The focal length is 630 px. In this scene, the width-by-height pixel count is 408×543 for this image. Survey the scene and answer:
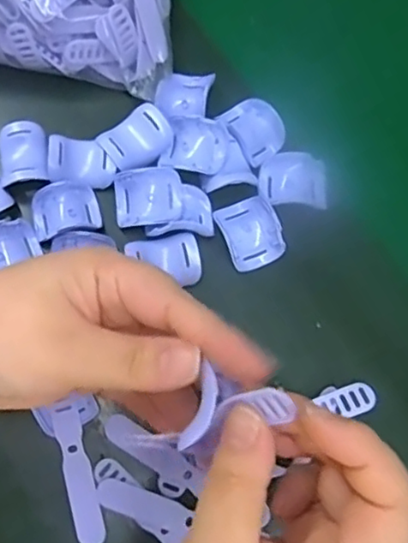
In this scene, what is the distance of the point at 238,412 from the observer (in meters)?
0.22

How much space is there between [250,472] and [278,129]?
0.712ft

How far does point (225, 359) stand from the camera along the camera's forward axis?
0.753ft

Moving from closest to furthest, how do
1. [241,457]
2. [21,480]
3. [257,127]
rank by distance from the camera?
[241,457]
[21,480]
[257,127]

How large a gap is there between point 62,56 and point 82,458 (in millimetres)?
222

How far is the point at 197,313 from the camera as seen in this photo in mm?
237

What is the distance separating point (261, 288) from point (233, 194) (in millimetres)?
55

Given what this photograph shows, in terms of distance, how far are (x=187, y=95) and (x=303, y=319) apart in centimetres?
14.7

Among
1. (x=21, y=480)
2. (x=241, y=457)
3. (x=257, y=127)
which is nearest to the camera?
(x=241, y=457)

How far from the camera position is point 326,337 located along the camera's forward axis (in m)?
0.35

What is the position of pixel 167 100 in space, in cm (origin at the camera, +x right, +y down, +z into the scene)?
(-2.2, -10.0, 36.3)

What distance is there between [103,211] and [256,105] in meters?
0.11

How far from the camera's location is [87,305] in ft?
0.81

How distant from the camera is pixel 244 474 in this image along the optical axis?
0.723 ft

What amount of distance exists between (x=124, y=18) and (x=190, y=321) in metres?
0.19

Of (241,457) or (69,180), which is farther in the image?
(69,180)

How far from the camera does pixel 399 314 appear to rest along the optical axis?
349 mm

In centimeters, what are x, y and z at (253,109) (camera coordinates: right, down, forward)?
(2.7, -9.6, 37.4)

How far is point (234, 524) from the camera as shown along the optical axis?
21.9 centimetres

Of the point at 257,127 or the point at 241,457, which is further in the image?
the point at 257,127

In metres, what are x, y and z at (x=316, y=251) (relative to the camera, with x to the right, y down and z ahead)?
(0.060, -0.012, 0.359)

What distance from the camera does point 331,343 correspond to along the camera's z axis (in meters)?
0.35

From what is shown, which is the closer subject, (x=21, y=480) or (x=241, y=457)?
(x=241, y=457)
